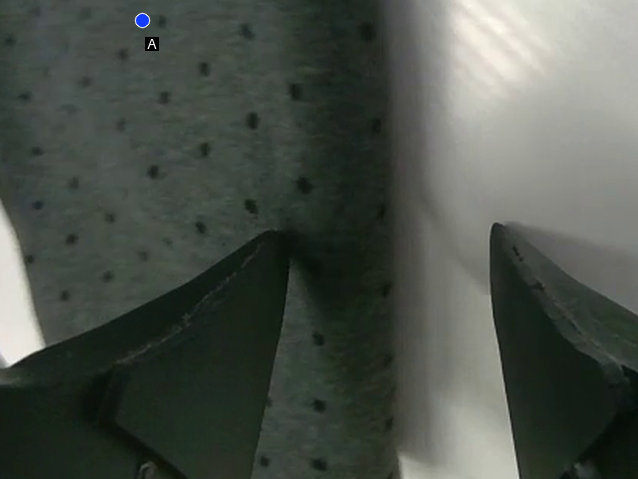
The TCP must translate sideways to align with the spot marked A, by 6.5 cm left.
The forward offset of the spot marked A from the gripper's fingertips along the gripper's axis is 5.2 cm.
